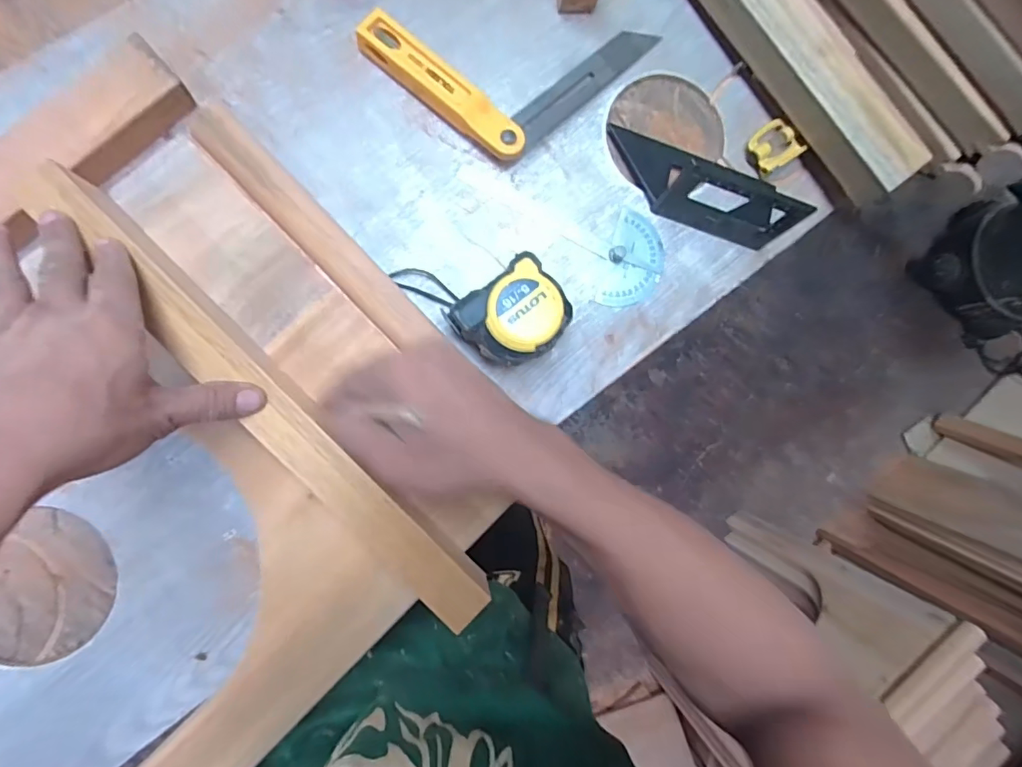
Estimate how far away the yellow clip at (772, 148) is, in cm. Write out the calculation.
Edges: (750, 166), (794, 129)
True span: about 5.2 cm
Span in pixels = sqrt((794 - 750)^2 + (166 - 129)^2) = 57 px
Focal length: about 500 px
Distance from the camera = focal length * true span / span in pixels = 500 * 5.2 / 57 = 45.6 cm
